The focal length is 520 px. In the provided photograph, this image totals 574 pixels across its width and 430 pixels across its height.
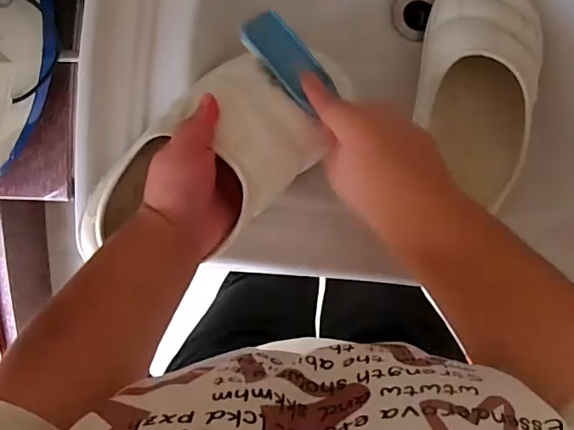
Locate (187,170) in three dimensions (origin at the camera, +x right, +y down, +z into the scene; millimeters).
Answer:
(-77, -36, 399)

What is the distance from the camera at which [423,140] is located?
0.37 m

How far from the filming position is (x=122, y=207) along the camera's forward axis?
0.42m

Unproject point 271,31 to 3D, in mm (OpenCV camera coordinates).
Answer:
(-17, -162, 437)

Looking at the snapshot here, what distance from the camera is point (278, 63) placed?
1.419 ft

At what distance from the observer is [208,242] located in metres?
0.42

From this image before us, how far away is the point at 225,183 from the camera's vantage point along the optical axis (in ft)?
1.38

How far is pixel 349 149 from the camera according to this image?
38.7cm

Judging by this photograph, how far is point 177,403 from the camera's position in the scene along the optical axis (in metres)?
0.25

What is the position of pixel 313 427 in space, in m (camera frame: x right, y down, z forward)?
(0.012, 0.108, 0.249)

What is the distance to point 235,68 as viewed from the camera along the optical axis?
44.5cm

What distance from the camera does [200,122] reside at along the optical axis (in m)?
0.40
